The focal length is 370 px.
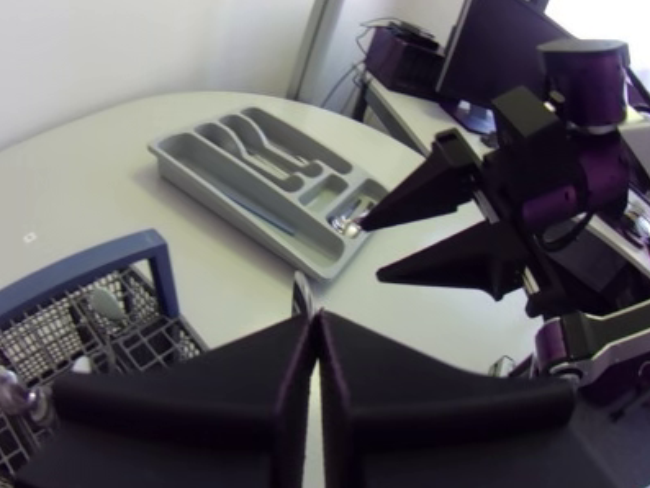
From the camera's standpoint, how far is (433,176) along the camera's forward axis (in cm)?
25.0

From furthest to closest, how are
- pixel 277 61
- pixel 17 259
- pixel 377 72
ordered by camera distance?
pixel 377 72
pixel 277 61
pixel 17 259

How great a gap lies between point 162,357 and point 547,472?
26.7 centimetres

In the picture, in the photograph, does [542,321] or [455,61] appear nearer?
[542,321]

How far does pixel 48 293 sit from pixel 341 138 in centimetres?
78.0

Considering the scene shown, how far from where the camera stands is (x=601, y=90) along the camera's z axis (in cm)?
17.5

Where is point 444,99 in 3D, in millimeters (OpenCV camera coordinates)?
(489, -582, 1371)

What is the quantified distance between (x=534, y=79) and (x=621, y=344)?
4.057 feet

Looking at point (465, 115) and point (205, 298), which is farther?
point (465, 115)

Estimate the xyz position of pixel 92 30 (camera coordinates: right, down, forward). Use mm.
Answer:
(-462, -419, 540)

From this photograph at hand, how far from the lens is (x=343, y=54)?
4.824 ft

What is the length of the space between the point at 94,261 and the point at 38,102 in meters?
0.621

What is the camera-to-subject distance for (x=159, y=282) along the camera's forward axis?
0.781ft

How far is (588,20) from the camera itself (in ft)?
4.712

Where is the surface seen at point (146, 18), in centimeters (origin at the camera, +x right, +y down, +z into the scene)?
(-39.1, -49.0, 63.6)

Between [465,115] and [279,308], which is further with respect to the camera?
[465,115]

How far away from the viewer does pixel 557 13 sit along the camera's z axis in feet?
4.946

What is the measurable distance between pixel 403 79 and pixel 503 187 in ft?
3.936

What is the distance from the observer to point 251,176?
563 millimetres

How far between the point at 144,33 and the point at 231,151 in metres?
0.382

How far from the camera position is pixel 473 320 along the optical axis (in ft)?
1.794

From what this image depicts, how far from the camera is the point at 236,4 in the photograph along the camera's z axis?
2.725 ft

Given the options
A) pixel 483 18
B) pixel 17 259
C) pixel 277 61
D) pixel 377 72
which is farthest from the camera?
pixel 377 72
